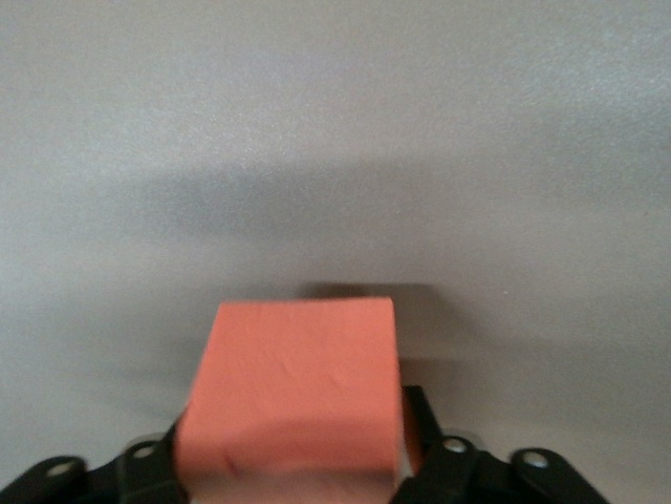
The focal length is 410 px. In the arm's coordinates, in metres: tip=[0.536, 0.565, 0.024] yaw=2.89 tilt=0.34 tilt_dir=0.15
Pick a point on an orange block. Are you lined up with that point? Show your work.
Orange block: at (294, 390)
Going straight down, the gripper lands at: (334, 365)
Error right in the image ≈ 0.009 m, ignoring height (the point only appears left of the landing spot because of the viewpoint)
Error up in the image ≈ 0.029 m, ignoring height (the point only appears below the landing spot because of the viewpoint)
Image right, in the arm's axes = (cos(yaw), sin(yaw)) = (cos(2.89), sin(2.89)) = (-0.969, 0.249)
Image up, in the arm's axes = (-sin(yaw), cos(yaw)) = (-0.249, -0.969)
Move = error right × image right + error up × image up = 0.009 × (-0.969, 0.249) + 0.029 × (-0.249, -0.969) = (-0.016, -0.026) m
Target = tip + move = (0.536, 0.565) + (-0.016, -0.026) = (0.520, 0.539) m
Distance to move = √((-0.016)² + (-0.026)²) = 0.031 m
Lined up (within 0.02 m)? 0.031 ≥ 0.02, so no
